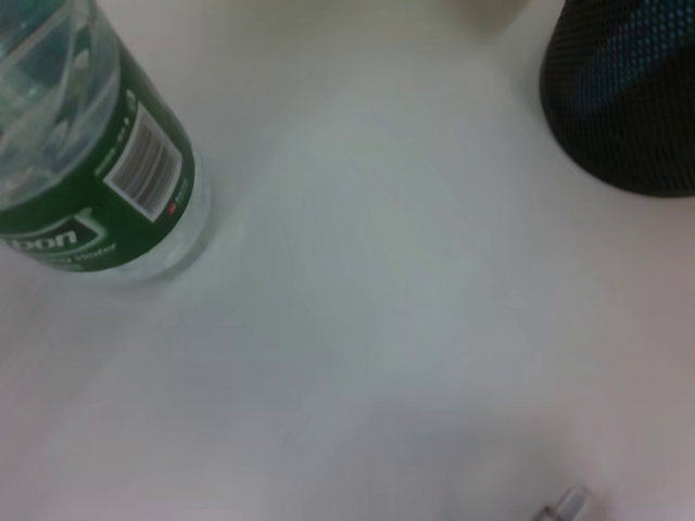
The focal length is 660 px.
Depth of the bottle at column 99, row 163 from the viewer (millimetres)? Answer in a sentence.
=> From the viewpoint of this photo, the bottle at column 99, row 163 is 145 mm away.
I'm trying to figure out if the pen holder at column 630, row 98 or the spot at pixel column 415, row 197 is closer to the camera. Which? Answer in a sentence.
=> The nearer to the camera, of the pen holder at column 630, row 98 and the spot at pixel column 415, row 197, is the pen holder at column 630, row 98.
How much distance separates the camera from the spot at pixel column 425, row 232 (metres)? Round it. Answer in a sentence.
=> The spot at pixel column 425, row 232 appears at a camera distance of 0.22 m.
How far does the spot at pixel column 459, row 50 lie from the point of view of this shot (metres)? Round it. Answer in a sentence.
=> The camera sees the spot at pixel column 459, row 50 at a depth of 0.23 m.
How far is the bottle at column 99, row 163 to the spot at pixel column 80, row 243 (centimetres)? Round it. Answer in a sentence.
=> The vector from the bottle at column 99, row 163 to the spot at pixel column 80, row 243 has a length of 3 cm.
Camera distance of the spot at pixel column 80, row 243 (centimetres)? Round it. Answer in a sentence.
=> Looking through the camera, the spot at pixel column 80, row 243 is about 16 cm away.
